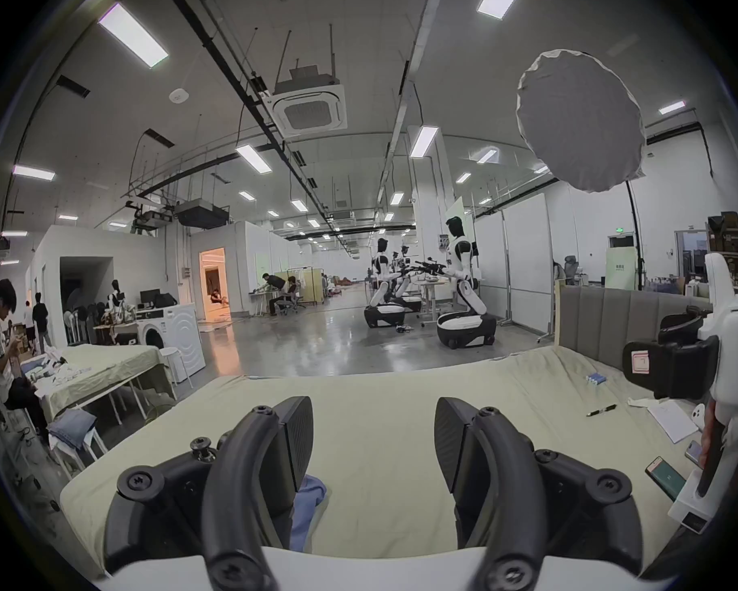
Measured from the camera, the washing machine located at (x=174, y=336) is 189.2 cm away.
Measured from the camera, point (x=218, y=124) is 351.0 cm away.
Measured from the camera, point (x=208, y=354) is 306.0 cm away.
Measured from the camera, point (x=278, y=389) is 94.5 cm away.
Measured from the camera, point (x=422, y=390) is 85.9 cm away.
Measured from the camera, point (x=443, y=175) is 580.9 cm away.
